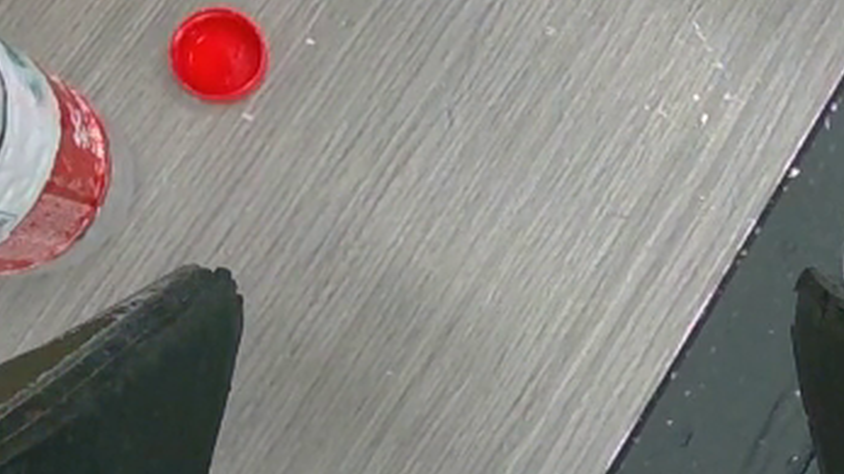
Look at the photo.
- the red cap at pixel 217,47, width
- 32 millimetres.
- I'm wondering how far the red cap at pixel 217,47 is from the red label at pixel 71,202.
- 92 millimetres.
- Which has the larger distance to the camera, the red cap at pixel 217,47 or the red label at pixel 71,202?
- The red cap.
